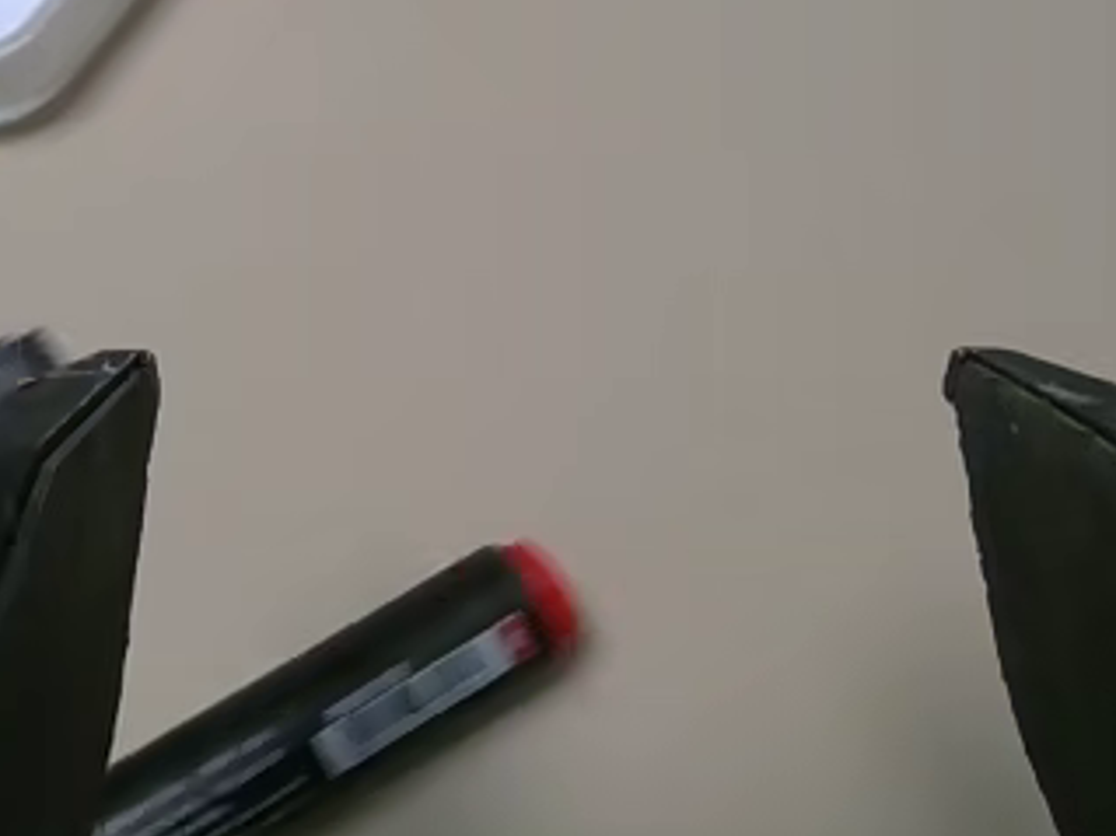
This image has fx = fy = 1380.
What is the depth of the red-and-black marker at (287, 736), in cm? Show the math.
Actual size ≈ 1.7 cm
Edges: (254, 684), (329, 802)
Size in the image = √((329 - 254)² + (802 - 684)²) = 140 px
Distance from the camera = focal length × actual size / size in the image = 1380 × 1.7 / 140 = 16.8 cm
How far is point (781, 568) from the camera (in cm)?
20.2
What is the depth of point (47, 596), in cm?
9.4
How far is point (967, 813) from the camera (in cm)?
18.7
